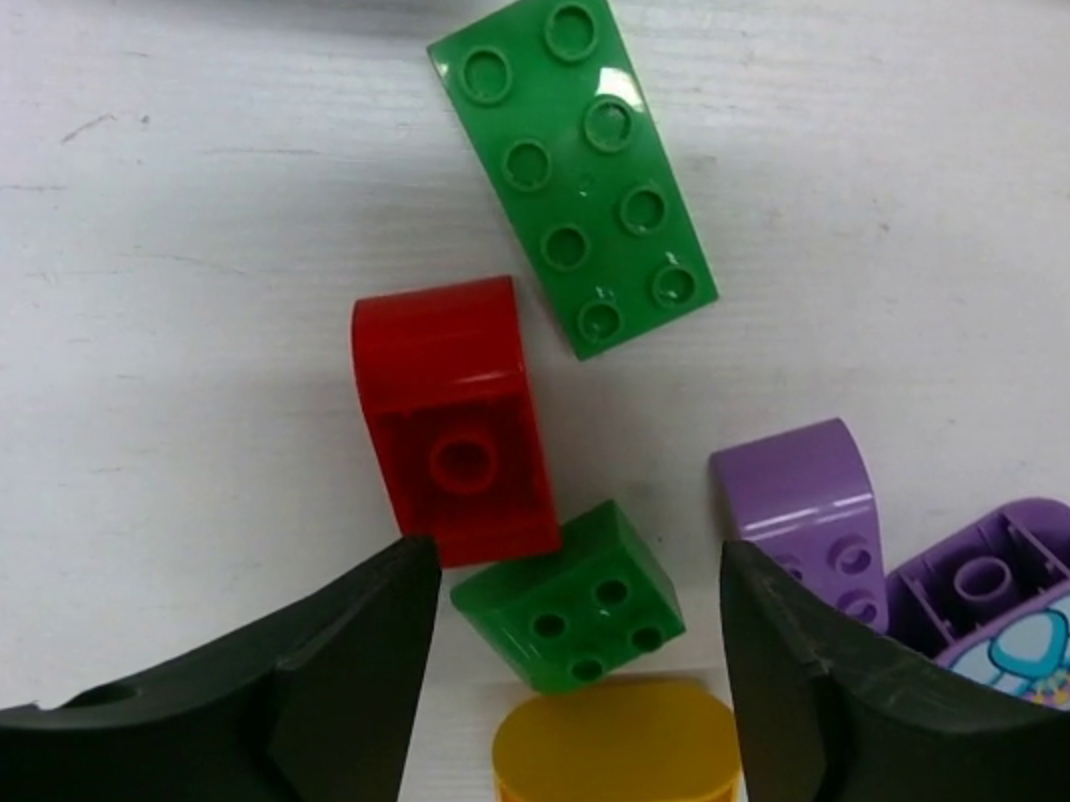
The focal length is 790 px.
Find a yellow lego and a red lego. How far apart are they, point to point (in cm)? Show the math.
Yellow lego: pixel (621, 775), depth ~ 18.4 cm
Red lego: pixel (443, 381), depth ~ 14.6 cm
Gap across the image ~ 9.5 cm
Depth gap = 18.4 - 14.6 = 3.8 cm
Total distance = sqrt(gap across the image**2 + depth gap**2) = sqrt(9.5**2 + 3.8**2) = 10.2 cm
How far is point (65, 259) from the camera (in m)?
0.149
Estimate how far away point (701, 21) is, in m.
0.141
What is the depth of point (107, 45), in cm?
13.3
